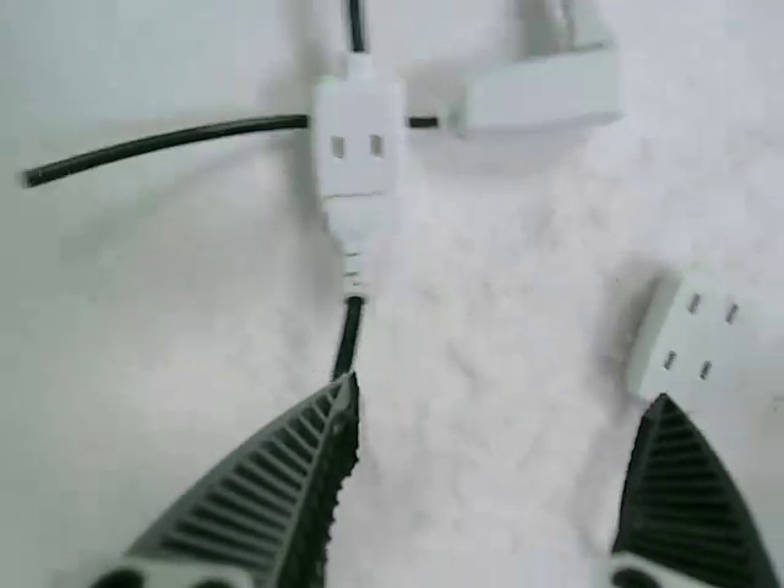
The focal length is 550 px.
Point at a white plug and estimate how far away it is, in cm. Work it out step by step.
Location: (358, 109)
Opposite edges: (358, 54), (358, 294)
Apparent size = 294 - 54 = 240 px
Actual size ≈ 7.7 cm
Distance = focal length × actual size / apparent size = 550 × 7.7 / 240 = 17.6 cm
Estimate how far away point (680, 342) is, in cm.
20.6
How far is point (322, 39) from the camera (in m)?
0.19
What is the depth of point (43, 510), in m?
0.24
